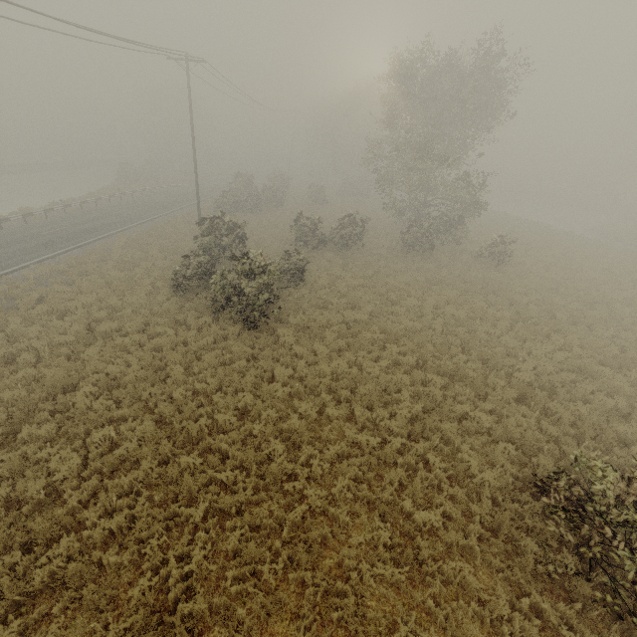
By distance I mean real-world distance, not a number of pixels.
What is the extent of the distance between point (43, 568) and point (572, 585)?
32.9 feet

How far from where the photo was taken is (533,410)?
10.3 meters

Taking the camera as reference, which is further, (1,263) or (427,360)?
(1,263)

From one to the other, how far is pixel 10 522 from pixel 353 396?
8.55 meters

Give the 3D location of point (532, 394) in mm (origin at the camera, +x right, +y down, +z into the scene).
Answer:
(7250, 2574, 10766)

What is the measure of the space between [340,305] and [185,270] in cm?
781

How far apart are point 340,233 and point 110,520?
21.8 metres

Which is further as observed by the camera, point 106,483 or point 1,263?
point 1,263

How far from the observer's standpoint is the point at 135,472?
7.43m

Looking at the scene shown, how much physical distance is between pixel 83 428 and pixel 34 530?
9.13ft

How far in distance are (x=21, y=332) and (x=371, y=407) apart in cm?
1343

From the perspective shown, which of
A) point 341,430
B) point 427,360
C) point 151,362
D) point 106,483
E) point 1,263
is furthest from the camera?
point 1,263

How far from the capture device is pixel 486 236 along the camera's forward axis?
1200 inches

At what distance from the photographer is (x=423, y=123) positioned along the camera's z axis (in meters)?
21.9

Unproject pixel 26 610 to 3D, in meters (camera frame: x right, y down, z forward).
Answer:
(-5.17, 5.17, 5.64)

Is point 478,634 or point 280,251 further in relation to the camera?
point 280,251

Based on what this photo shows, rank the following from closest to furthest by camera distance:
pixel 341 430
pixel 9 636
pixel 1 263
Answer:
pixel 9 636
pixel 341 430
pixel 1 263

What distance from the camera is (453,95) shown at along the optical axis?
2242 centimetres

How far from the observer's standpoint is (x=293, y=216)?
33531 millimetres

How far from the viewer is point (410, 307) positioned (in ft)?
54.1

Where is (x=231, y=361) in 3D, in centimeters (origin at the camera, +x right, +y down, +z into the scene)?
(-331, 165, 1212)

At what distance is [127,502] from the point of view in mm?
7082

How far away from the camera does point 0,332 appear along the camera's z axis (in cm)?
1234
